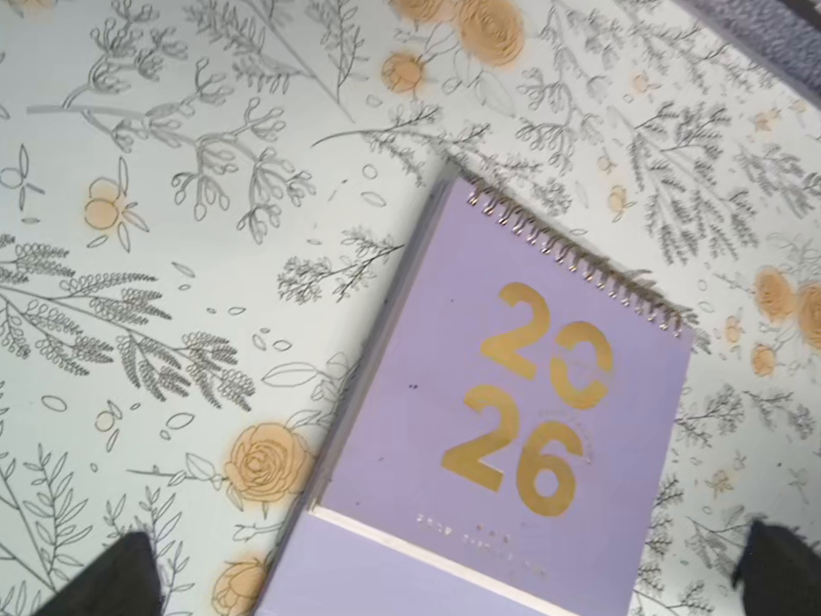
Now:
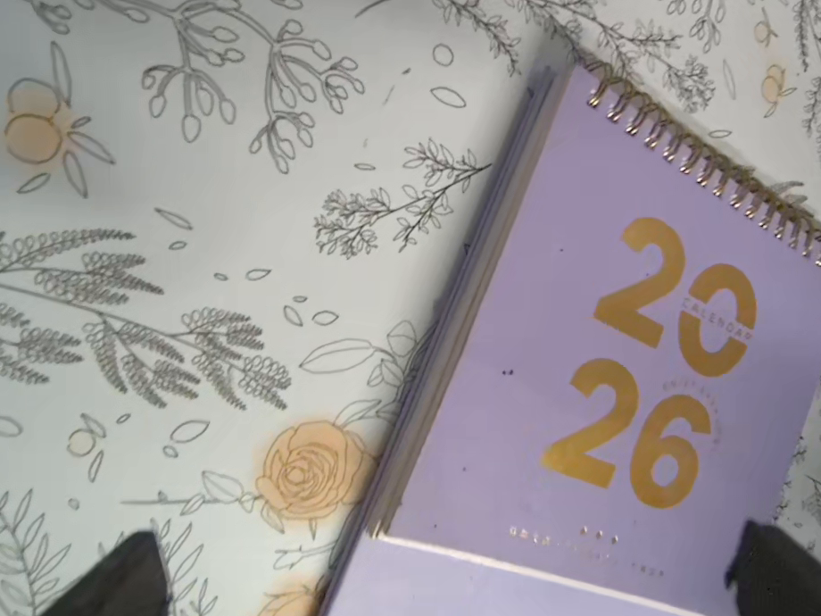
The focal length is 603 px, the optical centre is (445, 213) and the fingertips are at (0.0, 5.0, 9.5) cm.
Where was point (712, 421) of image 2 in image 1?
[583, 446]
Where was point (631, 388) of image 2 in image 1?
[513, 411]
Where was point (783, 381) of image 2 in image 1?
[642, 418]
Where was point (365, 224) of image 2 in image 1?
[313, 281]
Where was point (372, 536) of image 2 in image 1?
[308, 512]
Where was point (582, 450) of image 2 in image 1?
[475, 457]
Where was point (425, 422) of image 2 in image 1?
[349, 423]
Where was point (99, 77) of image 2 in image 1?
[145, 178]
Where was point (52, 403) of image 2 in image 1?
[89, 391]
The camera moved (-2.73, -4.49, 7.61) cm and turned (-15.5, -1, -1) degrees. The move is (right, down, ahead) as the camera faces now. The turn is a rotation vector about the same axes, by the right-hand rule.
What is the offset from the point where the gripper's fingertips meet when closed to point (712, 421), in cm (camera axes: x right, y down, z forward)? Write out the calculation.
In image 1: (583, 446)
Lens distortion: small
With the camera's turn undone = (583, 446) rotated by (15.5, 1, 1) degrees = (583, 275)
Disparity in y = 275 - 421 = -146 px
Pixels from centre = 275 - 213 = 62 px
Depth = (focal length * move down - pixels from centre * move ahead) / disparity = (603 * (-4.49) - 62 * 7.61) / (-146) = (-2707.47 - 471.82) / (-146) = -3179.29 / (-146) = 21.8 cm
Right of the camera ~ 9.6 cm
Down from the camera ~ 7.1 cm
Offset = (right, down, depth) - fingertips = (9.6, 7.1, 21.8) - (0.0, 5.0, 9.5) = (9.6, 2.1, 12.3) cm
Between the fingers? no
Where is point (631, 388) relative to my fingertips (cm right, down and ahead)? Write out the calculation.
In image 1: (513, 411)
Lens distortion: small
With the camera's turn undone = (513, 411) rotated by (15.5, 1, 1) degrees = (518, 243)
Disparity in y = 243 - 388 = -145 px
Pixels from centre = 243 - 213 = 30 px
Depth = (focal length * move down - pixels from centre * move ahead) / disparity = (603 * (-4.49) - 30 * 7.61) / (-145) = (-2707.47 - 228.3) / (-145) = -2935.77 / (-145) = 20.2 cm
Right of the camera ~ 6.2 cm
Down from the camera ~ 5.5 cm
Offset = (right, down, depth) - fingertips = (6.2, 5.5, 20.2) - (0.0, 5.0, 9.5) = (6.2, 0.5, 10.7) cm
Between the fingers? no
